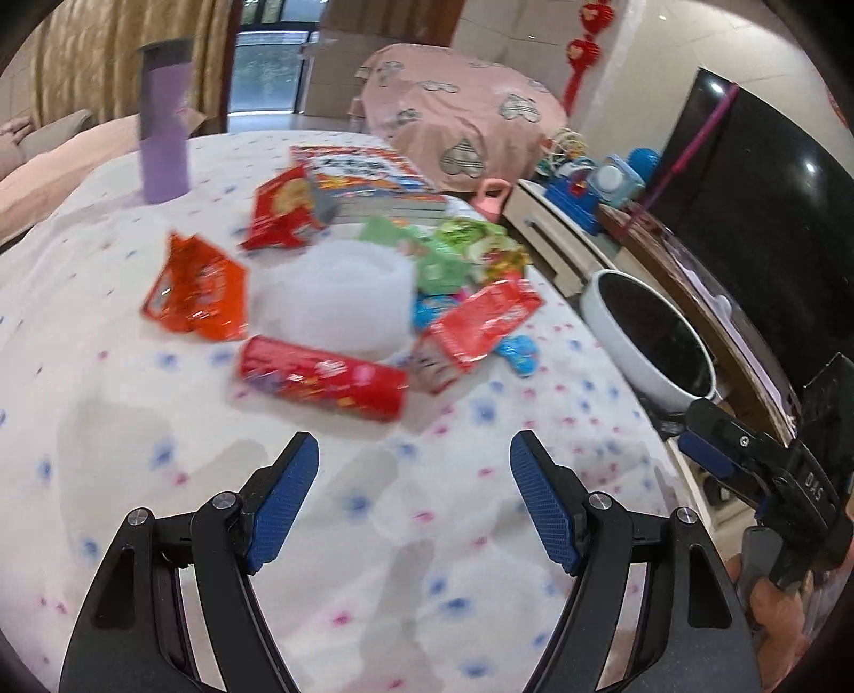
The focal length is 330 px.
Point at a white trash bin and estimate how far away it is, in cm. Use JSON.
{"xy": [648, 340], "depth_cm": 38.0}
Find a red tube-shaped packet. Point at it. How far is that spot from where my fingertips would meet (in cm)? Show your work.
Where the fingertips would meet: at (410, 436), depth: about 13.1 cm
Red tube-shaped packet: at (320, 379), depth: about 16.1 cm
Ahead = object depth - fingertip depth = 16.1 - 13.1 = 3.0 cm
Right of the fingertips: about -4.5 cm
Down from the fingertips: about -2.0 cm
Distance = sqrt(ahead^2 + right^2 + down^2) = sqrt(3.0^2 + (-4.5)^2 + (-2.0)^2) = 5.8 cm
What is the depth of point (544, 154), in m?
1.246
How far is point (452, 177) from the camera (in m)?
1.340
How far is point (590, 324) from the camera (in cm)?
29.8
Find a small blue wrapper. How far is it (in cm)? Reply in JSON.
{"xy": [517, 352], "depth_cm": 24.1}
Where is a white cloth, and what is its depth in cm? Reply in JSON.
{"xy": [133, 405], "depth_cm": 14.1}
